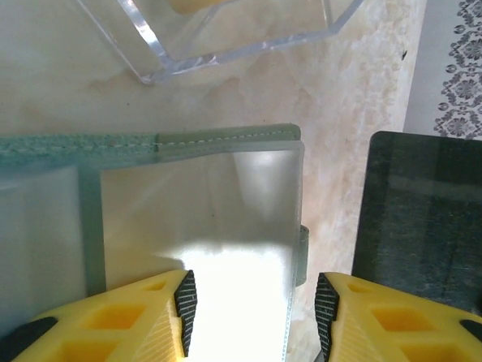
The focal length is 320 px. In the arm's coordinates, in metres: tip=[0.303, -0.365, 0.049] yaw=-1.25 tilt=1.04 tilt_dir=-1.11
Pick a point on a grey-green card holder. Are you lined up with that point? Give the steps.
Grey-green card holder: at (203, 146)
Where the gripper would land if lowered straight down: (213, 269)
Error right in the image ≈ 0.006 m, after correcting for the viewing angle (in raw pixels, the point is left of the landing spot)
Error up in the image ≈ 0.038 m
Image right, in the arm's axes = (cos(yaw), sin(yaw)) = (cos(-1.25), sin(-1.25)) = (0.315, -0.949)
Image up, in the arm's axes = (-sin(yaw), cos(yaw)) = (0.949, 0.315)
Move = error right * image right + error up * image up = 0.006 * (0.315, -0.949) + 0.038 * (0.949, 0.315) = (0.038, 0.006) m
Target = tip + move = (0.303, -0.365) + (0.038, 0.006) = (0.341, -0.359) m
Distance to move = sqrt(0.038^2 + 0.006^2) = 0.038 m
Lined up (within 0.02 m)? 0.038 >= 0.02, so no
